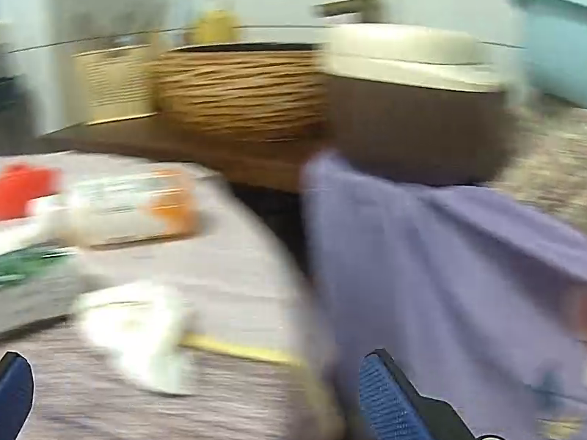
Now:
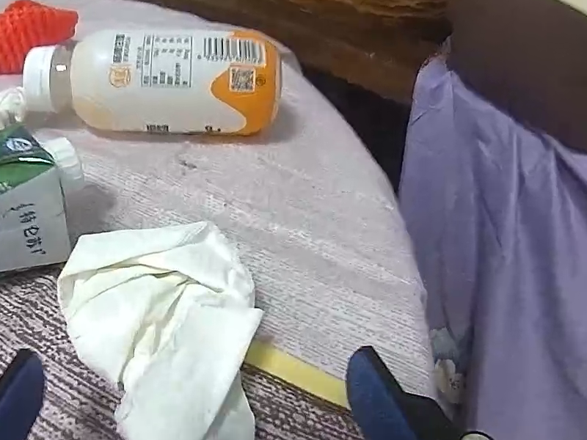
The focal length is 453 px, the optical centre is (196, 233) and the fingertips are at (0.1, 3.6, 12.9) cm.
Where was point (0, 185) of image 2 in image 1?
[41, 268]
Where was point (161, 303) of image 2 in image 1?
[134, 316]
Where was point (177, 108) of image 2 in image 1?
[134, 225]
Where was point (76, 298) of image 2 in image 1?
[88, 319]
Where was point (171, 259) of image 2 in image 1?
[138, 297]
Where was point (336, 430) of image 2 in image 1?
[239, 366]
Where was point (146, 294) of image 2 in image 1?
[126, 313]
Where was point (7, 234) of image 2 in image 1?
[44, 296]
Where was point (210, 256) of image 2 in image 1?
[161, 294]
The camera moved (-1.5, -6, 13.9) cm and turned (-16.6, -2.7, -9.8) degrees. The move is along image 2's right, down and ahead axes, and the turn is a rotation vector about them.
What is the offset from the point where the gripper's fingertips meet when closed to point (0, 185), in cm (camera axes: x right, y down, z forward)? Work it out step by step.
In image 1: (41, 268)
Lens distortion: noticeable, but triangulation still works here
Corrected for the turn = (41, 268) rotated by (16.6, 2.7, 9.8) degrees = (68, 110)
Disparity in y = 110 - 185 = -75 px
Pixels from centre = 110 - 233 = -123 px
Depth = (focal length × move down - pixels from centre × move ahead) / disparity = (453 × (-6) - (-123) × 13.9) / (-75) = (-2718 - (-1709.7)) / (-75) = -1008.3 / (-75) = 13.4 cm
Right of the camera ≈ -6.3 cm
Down from the camera ≈ -1.5 cm
From the fingertips = (right, down, depth) - fingertips = (-6.3, -1.5, 13.4) - (0.1, 3.6, 12.9) = (-6.4, -5.1, 0.5) cm
Is that point where the fingertips would close? no
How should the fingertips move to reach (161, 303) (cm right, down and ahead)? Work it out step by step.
In image 1: (134, 316)
Lens distortion: small
Corrected for the turn = (134, 316) rotated by (16.6, 2.7, 9.8) degrees = (154, 174)
Disparity in y = 174 - 303 = -129 px
Pixels from centre = 174 - 233 = -59 px
Depth = (focal length × move down - pixels from centre × move ahead) / disparity = (453 × (-6) - (-59) × 13.9) / (-129) = (-2718 - (-820.1)) / (-129) = -1897.9 / (-129) = 14.7 cm
Right of the camera = (x - centre x) × depth / focal length = (161 - 196) × 14.7 / 453 = -1.1 cm
Down from the camera = (y - centre y) × depth / focal length = (303 - 233) × 14.7 / 453 = 2.3 cm
From the fingertips = (right, down, depth) - fingertips = (-1.1, 2.3, 14.7) - (0.1, 3.6, 12.9) = (-1.2, -1.3, 1.8) cm
Is that point where the fingertips would close? no
